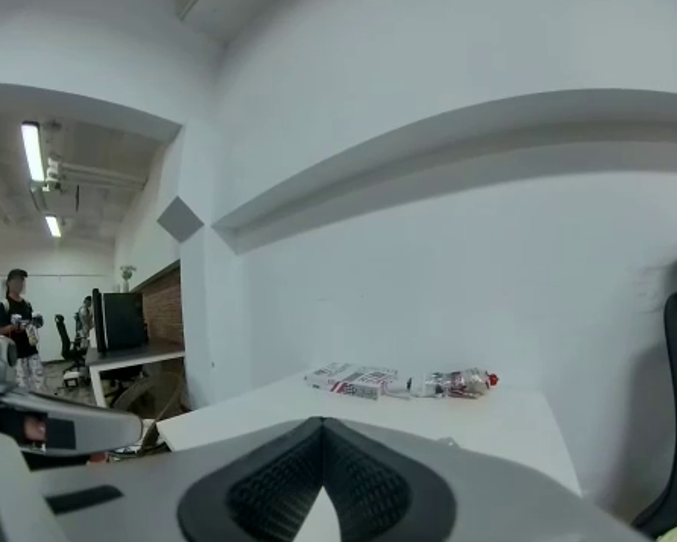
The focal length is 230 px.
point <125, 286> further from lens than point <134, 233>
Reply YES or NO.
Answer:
NO.
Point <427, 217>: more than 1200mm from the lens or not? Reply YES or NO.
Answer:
NO.
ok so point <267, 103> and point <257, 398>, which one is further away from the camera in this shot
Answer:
Point <267, 103>.
